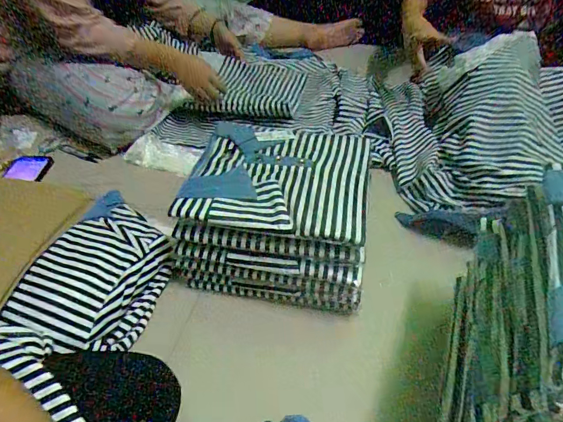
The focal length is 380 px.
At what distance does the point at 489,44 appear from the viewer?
0.829 meters

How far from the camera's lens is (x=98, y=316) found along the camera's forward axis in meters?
0.501

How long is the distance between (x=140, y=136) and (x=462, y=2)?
2.589 feet

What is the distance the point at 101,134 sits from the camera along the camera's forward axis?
2.664ft

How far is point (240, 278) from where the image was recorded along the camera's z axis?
57.6 centimetres

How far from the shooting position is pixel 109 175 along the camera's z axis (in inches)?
34.18

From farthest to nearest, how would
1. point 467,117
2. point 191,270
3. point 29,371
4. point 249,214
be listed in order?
point 467,117 → point 191,270 → point 249,214 → point 29,371

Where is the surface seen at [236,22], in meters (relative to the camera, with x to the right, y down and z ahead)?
(-0.144, -0.607, 1.246)

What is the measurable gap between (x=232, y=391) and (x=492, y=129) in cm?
68.8

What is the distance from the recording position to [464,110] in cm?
82.0

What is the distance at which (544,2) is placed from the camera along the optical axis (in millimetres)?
941

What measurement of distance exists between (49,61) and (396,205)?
731mm

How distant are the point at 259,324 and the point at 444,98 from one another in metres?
0.652

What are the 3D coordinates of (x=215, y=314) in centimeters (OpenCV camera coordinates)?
(-10.9, 17.3, 63.5)

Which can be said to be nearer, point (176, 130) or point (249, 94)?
point (176, 130)

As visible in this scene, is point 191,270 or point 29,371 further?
point 191,270

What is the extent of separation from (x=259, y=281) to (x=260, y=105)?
1.653ft

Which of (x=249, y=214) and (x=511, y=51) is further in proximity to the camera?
(x=511, y=51)

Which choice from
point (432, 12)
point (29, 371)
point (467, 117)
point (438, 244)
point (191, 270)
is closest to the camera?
point (29, 371)

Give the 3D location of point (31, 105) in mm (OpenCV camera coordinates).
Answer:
(-522, -220, 796)

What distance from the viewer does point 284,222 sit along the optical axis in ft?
1.675

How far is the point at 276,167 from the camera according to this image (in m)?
0.579

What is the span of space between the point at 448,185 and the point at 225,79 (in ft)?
1.934
